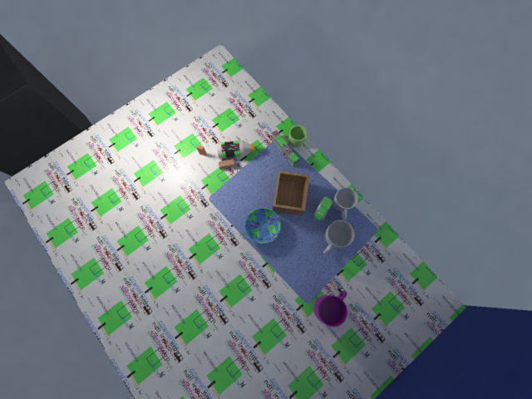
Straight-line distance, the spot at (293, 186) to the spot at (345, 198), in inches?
8 inches
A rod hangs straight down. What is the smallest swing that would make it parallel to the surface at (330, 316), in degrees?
90 deg
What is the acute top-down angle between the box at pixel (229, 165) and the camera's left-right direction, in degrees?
12 deg
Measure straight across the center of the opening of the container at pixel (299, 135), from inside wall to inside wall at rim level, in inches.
2 inches
